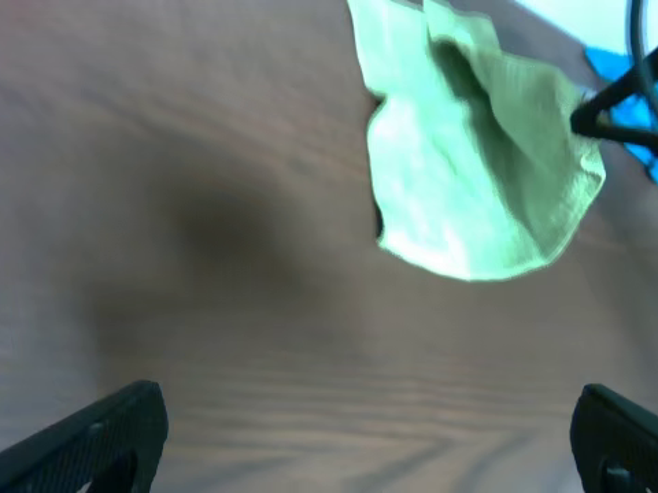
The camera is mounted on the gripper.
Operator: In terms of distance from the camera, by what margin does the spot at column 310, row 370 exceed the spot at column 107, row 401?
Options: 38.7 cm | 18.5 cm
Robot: 18.5 cm
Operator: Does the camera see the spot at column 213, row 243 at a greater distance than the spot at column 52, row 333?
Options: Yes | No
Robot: Yes
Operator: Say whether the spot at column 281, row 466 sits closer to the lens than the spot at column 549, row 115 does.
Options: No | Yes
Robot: Yes
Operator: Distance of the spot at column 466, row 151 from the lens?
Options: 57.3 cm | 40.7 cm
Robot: 40.7 cm
